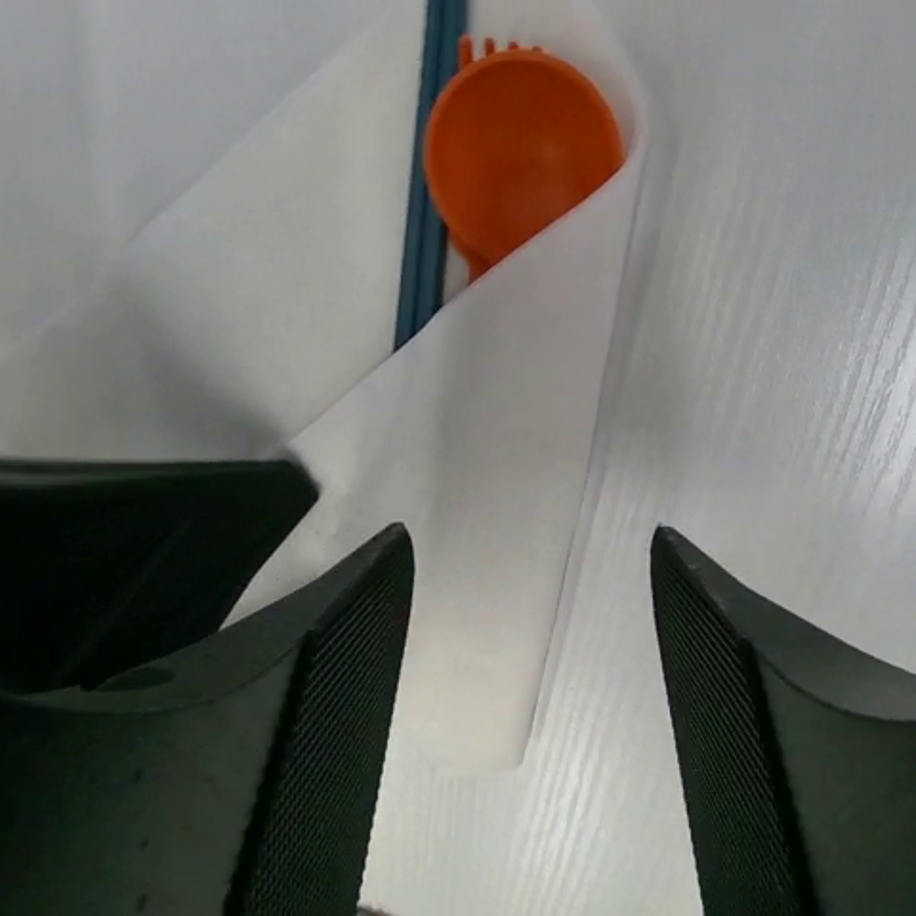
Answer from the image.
> What's the orange utensil at <523, 142>'s width?
3.9 cm
